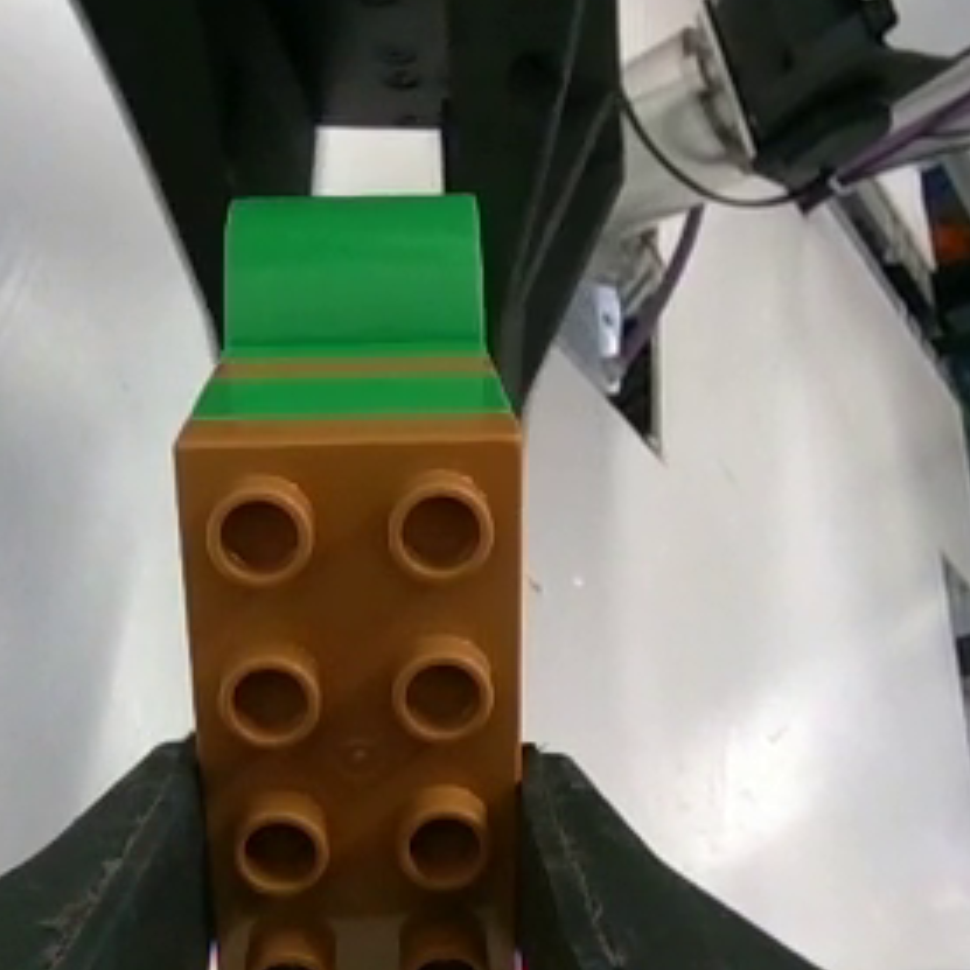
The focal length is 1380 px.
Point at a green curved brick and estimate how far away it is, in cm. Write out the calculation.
Pixel: (327, 274)
Endpoints: (225, 278), (481, 278)
Size in pixels = 481 - 225 = 256 px
Actual size ≈ 3.1 cm
Depth = focal length · actual size / size in pixels = 1380 · 3.1 / 256 = 16.7 cm
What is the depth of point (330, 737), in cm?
13.1
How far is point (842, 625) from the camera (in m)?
0.733
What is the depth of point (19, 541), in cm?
31.1
